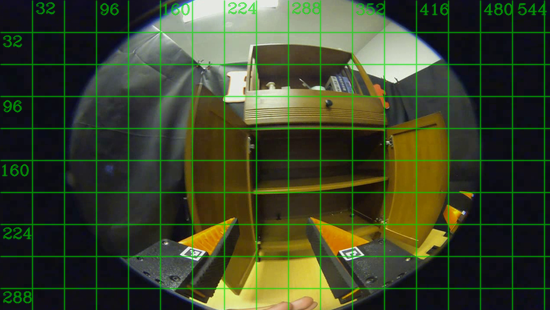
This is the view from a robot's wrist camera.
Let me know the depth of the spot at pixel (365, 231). approximately 17.4 inches
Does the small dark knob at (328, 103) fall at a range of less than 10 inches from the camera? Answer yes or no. no
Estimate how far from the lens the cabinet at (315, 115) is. approximately 17.2 inches
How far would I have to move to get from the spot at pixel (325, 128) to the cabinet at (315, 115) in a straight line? approximately 2.2 inches
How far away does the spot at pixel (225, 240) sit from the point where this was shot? approximately 3.4 inches
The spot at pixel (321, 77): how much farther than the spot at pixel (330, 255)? approximately 28.9 inches
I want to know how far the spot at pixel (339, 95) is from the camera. approximately 17.2 inches
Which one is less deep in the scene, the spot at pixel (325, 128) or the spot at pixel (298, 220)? the spot at pixel (325, 128)
